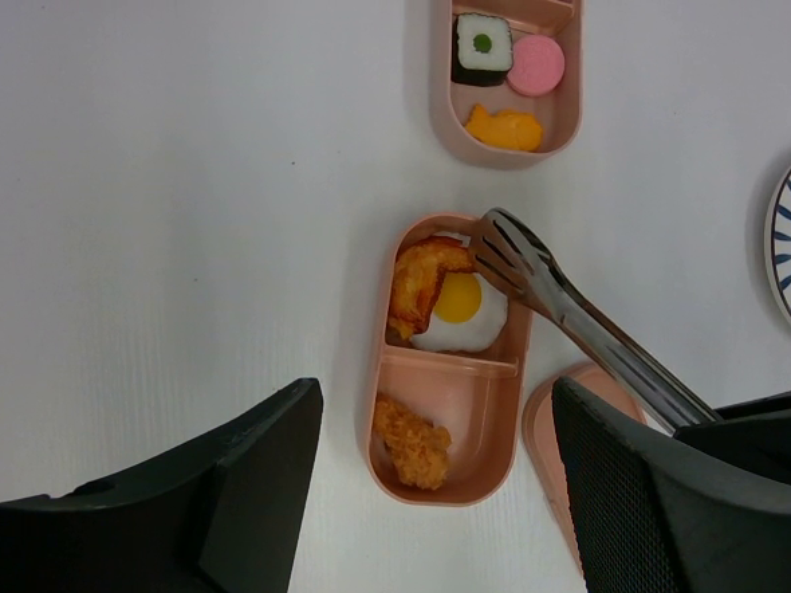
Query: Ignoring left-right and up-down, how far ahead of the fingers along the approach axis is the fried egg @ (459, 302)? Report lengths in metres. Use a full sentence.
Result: The fingertips would come level with the fried egg @ (459, 302) after a forward move of 0.169 m.
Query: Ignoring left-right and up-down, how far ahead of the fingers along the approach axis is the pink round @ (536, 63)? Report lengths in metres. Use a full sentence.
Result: The fingertips would come level with the pink round @ (536, 63) after a forward move of 0.308 m.
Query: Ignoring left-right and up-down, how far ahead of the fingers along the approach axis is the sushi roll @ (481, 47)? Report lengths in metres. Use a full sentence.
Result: The fingertips would come level with the sushi roll @ (481, 47) after a forward move of 0.299 m.
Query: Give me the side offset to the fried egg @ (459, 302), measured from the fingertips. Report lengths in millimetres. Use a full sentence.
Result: The off-center distance of the fried egg @ (459, 302) from the gripper centerline is 19 mm to the right.
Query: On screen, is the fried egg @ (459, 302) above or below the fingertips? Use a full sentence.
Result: The fried egg @ (459, 302) appears above the fingertips in the photo.
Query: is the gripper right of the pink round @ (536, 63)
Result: no
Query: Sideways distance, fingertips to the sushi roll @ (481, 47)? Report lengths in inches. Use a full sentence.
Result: To be in line with the sushi roll @ (481, 47), the fingertips should slide 1.3 in to the right.
